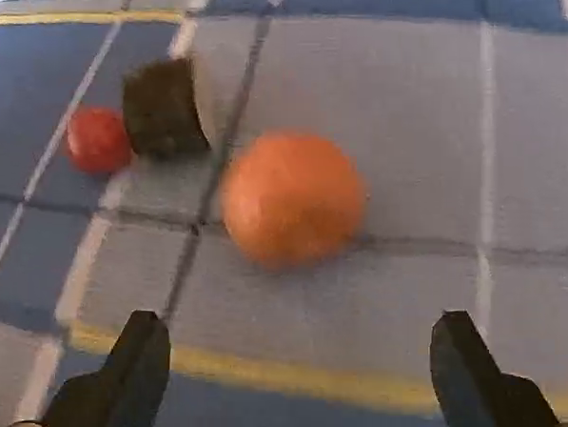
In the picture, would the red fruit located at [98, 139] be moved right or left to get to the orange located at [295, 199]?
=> Right.
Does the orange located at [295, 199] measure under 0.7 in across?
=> No.
